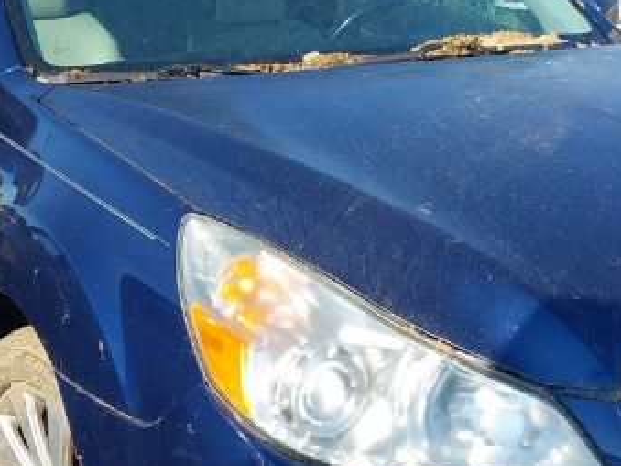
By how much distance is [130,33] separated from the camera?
285 centimetres

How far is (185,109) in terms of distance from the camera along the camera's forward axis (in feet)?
8.05

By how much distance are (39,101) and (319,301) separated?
97cm

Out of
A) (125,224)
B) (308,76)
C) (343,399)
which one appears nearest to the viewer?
(343,399)

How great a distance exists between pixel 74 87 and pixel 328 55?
0.65 m

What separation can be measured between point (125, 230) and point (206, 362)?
1.12 ft

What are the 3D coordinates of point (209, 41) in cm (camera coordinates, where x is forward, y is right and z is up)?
(291, -24, 45)

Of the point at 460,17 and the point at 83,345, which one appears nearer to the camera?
the point at 83,345

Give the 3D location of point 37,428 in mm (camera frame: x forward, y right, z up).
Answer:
(2368, -531, -380)

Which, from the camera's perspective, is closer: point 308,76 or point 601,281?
point 601,281

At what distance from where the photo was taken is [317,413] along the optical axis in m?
1.76

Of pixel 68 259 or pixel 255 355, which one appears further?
pixel 68 259

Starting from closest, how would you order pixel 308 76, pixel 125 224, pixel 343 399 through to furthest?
pixel 343 399 < pixel 125 224 < pixel 308 76

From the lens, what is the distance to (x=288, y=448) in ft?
5.74

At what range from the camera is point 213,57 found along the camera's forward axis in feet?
9.33

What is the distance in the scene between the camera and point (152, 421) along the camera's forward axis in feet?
6.26

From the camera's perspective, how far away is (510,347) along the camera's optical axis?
176 centimetres

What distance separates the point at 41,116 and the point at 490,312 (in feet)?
3.66

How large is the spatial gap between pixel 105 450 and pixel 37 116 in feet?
2.58

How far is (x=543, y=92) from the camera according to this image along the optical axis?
2.70 m

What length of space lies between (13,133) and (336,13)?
0.99m

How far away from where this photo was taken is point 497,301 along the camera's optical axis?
5.92ft

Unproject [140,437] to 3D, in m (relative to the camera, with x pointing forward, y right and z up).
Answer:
(1.93, -0.27, -0.32)
